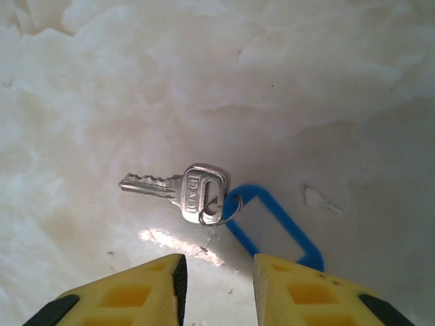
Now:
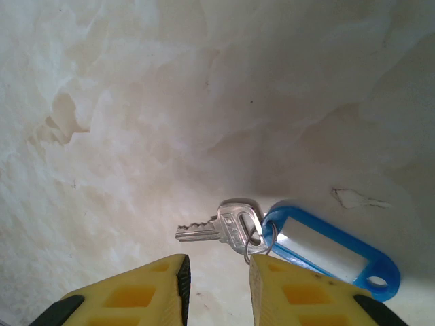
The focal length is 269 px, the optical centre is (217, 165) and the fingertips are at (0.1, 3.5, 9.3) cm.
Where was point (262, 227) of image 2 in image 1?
[226, 200]
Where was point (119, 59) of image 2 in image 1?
out of view
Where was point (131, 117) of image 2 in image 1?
[138, 45]
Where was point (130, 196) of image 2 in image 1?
[84, 123]
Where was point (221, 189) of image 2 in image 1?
[198, 151]
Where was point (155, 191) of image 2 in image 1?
[121, 128]
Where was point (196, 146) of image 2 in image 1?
[196, 102]
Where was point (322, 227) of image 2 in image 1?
[279, 216]
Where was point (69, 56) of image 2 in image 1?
out of view
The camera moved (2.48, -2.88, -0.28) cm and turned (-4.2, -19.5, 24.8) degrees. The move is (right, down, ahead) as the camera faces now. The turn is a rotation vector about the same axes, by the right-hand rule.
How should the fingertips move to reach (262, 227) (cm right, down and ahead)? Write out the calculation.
Match in image 1: (226, 200)
Lens distortion: small
With the camera's turn undone = (226, 200) rotated by (4.2, 19.5, -24.8) degrees = (330, 154)
Disparity in y = 154 - 227 = -73 px
Pixels from centre = 154 - 165 = -11 px
Depth = (focal length * move down - pixels from centre * move ahead) / disparity = (269 * (-2.88) - (-11) * (-0.28)) / (-73) = (-774.72 - 3.08) / (-73) = -777.8 / (-73) = 10.7 cm
Right of the camera = (x - centre x) * depth / focal length = (262 - 217) * 10.7 / 269 = 1.8 cm
Down from the camera = (y - centre y) * depth / focal length = (227 - 165) * 10.7 / 269 = 2.5 cm
From the fingertips = (right, down, depth) - fingertips = (1.8, 2.5, 10.7) - (0.1, 3.5, 9.3) = (1.7, -1.0, 1.4) cm
Between the fingers? no
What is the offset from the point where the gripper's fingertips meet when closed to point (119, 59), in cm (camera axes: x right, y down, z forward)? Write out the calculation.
Match in image 1: out of view, so can't triangulate
Depth: about 11.9 cm
Right of the camera = (x - centre x) * depth / focal length = (119 - 217) * 11.9 / 269 = -4.3 cm
Down from the camera = (y - centre y) * depth / focal length = (59 - 165) * 11.9 / 269 = -4.7 cm
From the fingertips = (right, down, depth) - fingertips = (-4.3, -4.7, 11.9) - (0.1, 3.5, 9.3) = (-4.4, -8.2, 2.6) cm
Between the fingers? no
